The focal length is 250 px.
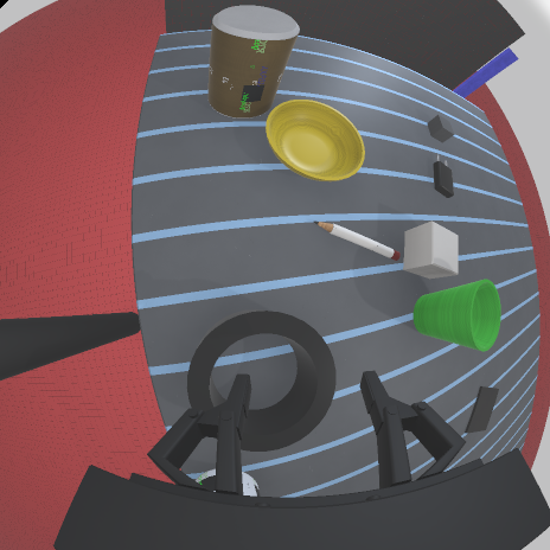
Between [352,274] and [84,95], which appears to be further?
[84,95]

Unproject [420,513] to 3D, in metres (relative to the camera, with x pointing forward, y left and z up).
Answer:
(0.037, -0.041, -0.068)

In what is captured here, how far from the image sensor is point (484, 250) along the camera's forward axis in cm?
29.8

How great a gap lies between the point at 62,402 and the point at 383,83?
1.498 m

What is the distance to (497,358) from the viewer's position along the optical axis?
0.937ft

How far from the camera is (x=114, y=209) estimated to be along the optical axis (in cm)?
87.3

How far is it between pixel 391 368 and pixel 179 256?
239 mm

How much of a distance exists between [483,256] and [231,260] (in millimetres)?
380

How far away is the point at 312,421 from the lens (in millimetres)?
158

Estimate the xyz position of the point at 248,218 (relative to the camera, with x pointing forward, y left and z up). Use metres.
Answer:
(0.216, 0.024, 0.050)

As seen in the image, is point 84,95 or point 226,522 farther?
point 84,95

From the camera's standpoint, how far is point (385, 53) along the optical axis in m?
0.402

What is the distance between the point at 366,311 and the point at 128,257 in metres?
0.938

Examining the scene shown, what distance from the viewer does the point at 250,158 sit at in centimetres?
22.4

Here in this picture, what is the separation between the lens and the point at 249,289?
0.209 meters

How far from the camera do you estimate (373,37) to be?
35.3 centimetres
